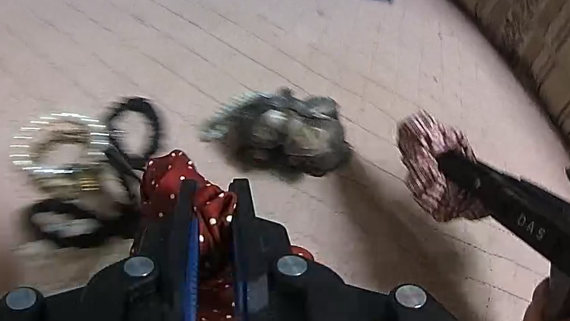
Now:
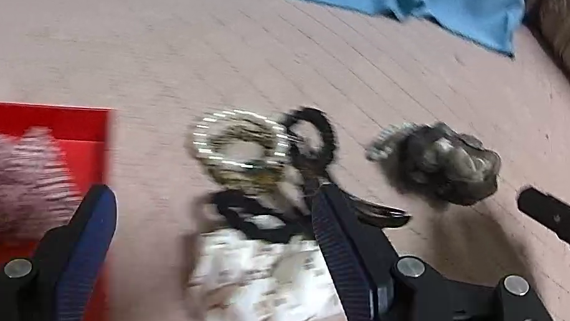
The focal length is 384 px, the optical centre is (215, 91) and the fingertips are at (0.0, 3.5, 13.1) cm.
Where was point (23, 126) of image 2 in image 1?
out of view
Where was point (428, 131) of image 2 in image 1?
[259, 104]
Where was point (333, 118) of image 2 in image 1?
[162, 102]
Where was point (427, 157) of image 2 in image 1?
[258, 133]
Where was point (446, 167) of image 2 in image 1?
[283, 141]
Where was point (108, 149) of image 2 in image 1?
out of view
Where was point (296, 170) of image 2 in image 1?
[114, 167]
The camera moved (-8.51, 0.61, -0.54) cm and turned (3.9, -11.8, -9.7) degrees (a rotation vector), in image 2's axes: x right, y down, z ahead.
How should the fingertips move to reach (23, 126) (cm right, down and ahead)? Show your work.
In image 1: out of view, so can't triangulate
Estimated depth ≈ 23.9 cm
Right of the camera ≈ -13.2 cm
Down from the camera ≈ 2.4 cm
Offset = (right, down, depth) − fingertips = (-13.2, 2.4, 23.9) − (0.0, 3.5, 13.1) = (-13.2, -1.1, 10.8) cm
Between the fingers? no
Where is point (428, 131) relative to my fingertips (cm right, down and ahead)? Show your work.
In image 1: (259, 104)
Lens distortion: too large to triangulate
Estimated depth ≈ 26.7 cm
Right of the camera ≈ 16.7 cm
Down from the camera ≈ 3.1 cm
Offset = (right, down, depth) − fingertips = (16.7, 3.1, 26.7) − (0.0, 3.5, 13.1) = (16.7, -0.4, 13.6) cm
Between the fingers? no
